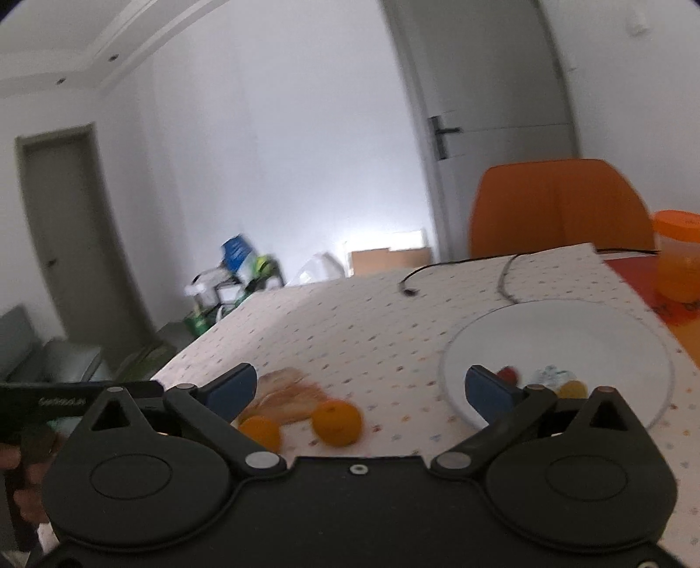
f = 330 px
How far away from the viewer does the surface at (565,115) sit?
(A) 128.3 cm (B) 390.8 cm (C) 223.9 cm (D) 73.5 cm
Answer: A
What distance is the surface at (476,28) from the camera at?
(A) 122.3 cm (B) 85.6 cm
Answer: A
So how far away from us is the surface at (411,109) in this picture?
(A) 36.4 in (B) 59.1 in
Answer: B
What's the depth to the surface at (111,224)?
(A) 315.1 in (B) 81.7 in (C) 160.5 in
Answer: B
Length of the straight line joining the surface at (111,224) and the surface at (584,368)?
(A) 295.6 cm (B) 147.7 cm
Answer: A
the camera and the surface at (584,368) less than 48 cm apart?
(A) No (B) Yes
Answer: B
